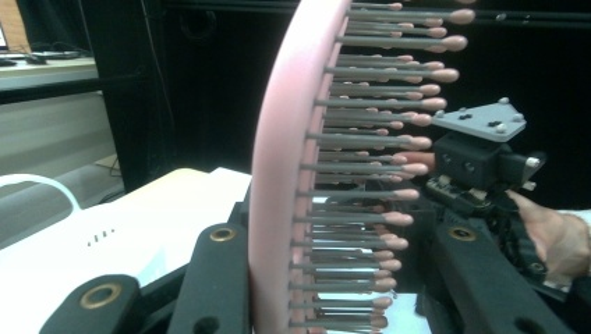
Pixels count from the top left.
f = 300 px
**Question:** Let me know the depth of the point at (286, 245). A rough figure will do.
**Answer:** Approx. 63 millimetres

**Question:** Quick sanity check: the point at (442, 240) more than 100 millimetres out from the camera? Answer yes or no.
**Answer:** No

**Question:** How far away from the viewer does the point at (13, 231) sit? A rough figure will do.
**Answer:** Approx. 1332 millimetres

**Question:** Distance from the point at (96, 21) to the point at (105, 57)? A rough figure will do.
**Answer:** Approx. 123 millimetres

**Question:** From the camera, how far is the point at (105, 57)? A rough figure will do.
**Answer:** Approx. 1129 millimetres

